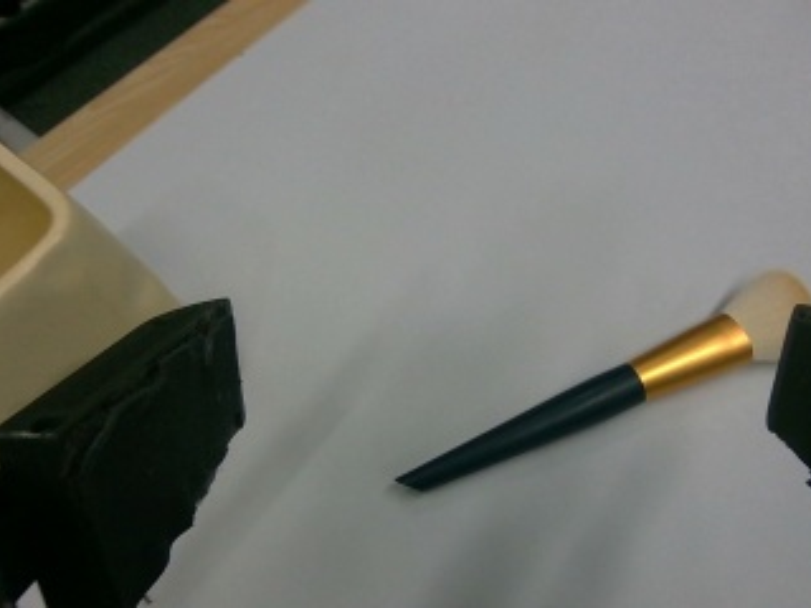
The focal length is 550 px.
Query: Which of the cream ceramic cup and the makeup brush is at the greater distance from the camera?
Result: The makeup brush is further.
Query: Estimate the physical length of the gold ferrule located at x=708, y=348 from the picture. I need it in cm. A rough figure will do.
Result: Roughly 4 centimetres at its longest.
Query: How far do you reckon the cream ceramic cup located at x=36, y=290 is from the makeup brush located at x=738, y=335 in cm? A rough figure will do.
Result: Around 23 centimetres.
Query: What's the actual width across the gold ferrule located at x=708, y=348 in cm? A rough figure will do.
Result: roughly 2 centimetres
